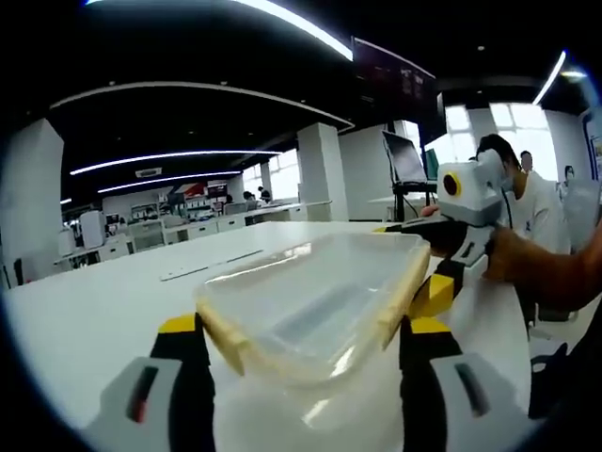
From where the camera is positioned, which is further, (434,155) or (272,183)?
(272,183)

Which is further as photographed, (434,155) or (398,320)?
(434,155)

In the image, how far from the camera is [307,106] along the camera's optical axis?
3.339 metres

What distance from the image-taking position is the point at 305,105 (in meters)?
3.280

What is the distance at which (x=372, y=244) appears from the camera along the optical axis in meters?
0.228

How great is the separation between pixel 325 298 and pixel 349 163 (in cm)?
524.7

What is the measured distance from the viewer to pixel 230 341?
74 mm

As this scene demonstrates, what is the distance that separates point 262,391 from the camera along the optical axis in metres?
0.108

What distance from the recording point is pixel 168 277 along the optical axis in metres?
0.375

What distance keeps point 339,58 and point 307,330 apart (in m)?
3.277

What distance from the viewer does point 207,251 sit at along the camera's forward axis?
0.608m

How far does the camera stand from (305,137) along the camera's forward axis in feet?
14.812

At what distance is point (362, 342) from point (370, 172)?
5089 millimetres

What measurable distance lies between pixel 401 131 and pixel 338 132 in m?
1.732

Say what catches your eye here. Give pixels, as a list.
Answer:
- white desk (85, 311)
- clear plastic storage box (314, 306)

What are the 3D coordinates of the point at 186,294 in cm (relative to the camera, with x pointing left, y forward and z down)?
(21.2, 29.1, 12.3)

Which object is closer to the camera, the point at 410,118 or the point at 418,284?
the point at 418,284

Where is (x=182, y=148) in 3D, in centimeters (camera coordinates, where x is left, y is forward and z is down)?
(318.4, 413.4, -198.4)
